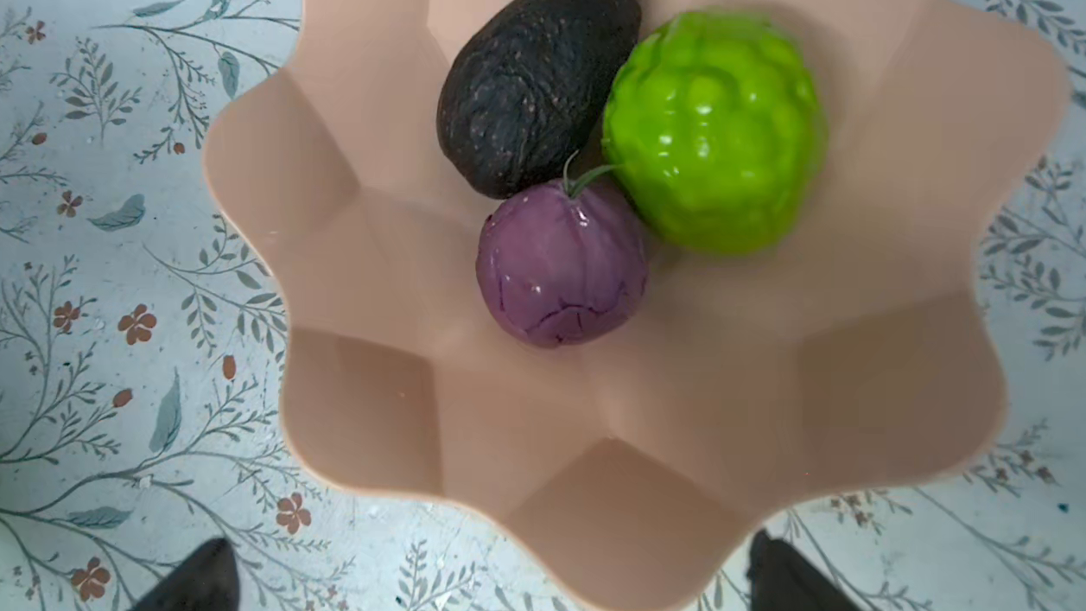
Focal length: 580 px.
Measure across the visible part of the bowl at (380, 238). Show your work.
Physical size: about 23.7 cm
Opposite edges: (287, 353), (966, 7)
Size in the image = sqrt((966 - 287)^2 + (353 - 7)^2) = 762 px
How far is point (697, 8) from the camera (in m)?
0.227
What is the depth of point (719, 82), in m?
0.160
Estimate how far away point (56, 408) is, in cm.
25.2
